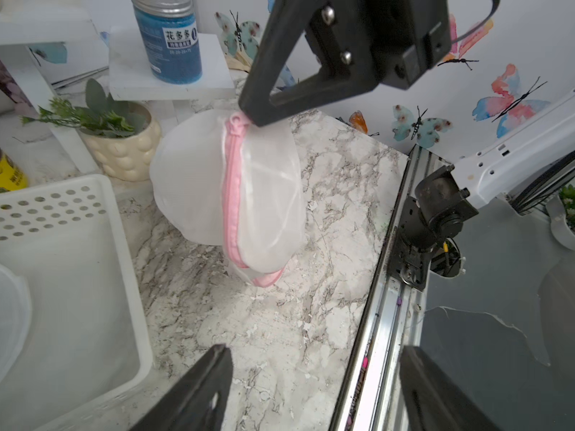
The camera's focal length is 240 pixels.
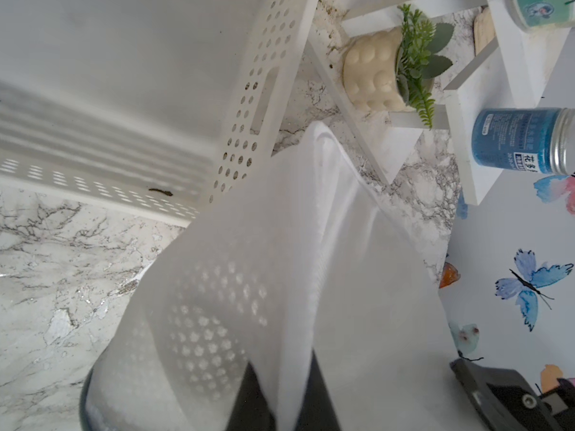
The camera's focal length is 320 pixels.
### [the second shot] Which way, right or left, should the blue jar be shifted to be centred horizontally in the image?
Left

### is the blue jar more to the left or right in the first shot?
Left

